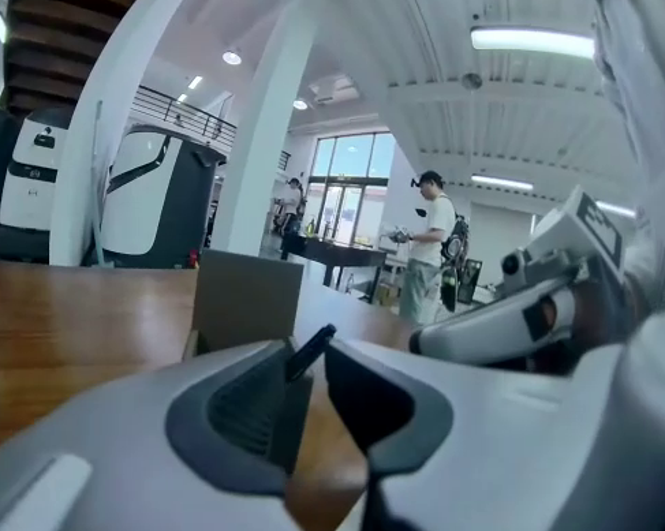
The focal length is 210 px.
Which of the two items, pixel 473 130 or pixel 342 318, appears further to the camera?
pixel 473 130

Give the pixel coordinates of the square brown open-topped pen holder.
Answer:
(246, 296)

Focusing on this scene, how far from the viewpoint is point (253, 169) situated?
918 millimetres

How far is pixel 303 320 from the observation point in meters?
0.429

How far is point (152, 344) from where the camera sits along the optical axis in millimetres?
200

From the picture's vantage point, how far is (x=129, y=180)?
747 mm

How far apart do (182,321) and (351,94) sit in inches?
269.57

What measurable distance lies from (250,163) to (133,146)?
74.8 centimetres

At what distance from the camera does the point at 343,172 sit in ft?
21.093

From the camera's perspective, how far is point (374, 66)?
1561 millimetres

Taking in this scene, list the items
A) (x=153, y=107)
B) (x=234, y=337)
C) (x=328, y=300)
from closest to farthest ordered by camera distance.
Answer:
(x=234, y=337) → (x=328, y=300) → (x=153, y=107)

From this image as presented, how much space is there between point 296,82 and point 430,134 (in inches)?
109.82

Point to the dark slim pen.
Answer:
(310, 352)

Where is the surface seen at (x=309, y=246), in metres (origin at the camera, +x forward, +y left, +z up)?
(1.339, 0.151, 0.125)

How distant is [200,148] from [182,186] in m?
0.274

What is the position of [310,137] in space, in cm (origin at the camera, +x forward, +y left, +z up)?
(655.4, 68.4, 464.2)

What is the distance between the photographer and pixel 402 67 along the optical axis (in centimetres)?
156.3

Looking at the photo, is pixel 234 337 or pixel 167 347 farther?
pixel 167 347

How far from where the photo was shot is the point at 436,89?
1.675m
